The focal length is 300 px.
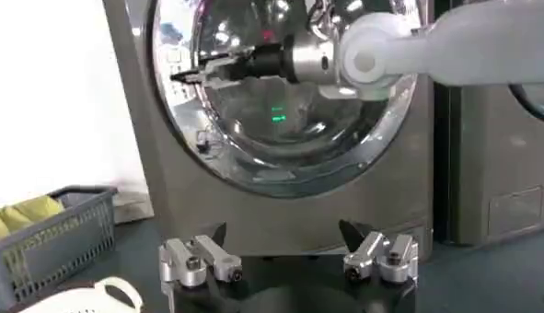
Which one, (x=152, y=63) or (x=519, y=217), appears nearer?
(x=152, y=63)

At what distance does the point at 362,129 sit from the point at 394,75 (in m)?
0.31

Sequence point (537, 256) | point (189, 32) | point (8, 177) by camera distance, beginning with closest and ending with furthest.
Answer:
1. point (189, 32)
2. point (537, 256)
3. point (8, 177)

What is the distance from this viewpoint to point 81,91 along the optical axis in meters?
1.24

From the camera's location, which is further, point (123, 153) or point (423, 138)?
point (123, 153)

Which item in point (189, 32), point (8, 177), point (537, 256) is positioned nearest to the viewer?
point (189, 32)

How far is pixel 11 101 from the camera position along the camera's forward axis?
1188 millimetres

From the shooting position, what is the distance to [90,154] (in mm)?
1309

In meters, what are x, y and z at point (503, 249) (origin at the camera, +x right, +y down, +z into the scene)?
(0.621, 0.249, 0.816)

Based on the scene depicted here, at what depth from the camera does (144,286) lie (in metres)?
0.90

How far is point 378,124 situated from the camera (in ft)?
2.17

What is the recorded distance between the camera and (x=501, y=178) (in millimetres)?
805

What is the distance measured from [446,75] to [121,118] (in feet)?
4.25

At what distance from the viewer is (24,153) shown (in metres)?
1.24

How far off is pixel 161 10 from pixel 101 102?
0.91 meters

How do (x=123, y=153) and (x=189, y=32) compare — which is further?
(x=123, y=153)

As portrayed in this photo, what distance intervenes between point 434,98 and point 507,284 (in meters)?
0.46

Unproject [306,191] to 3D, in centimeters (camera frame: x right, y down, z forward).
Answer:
(7.5, 7.4, 65.6)

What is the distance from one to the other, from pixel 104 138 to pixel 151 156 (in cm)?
85.7

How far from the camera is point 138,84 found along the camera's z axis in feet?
1.87

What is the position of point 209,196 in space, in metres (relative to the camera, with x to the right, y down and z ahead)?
(-0.132, 0.085, 0.641)

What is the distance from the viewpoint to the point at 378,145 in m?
0.66

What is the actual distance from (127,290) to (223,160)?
0.927 ft
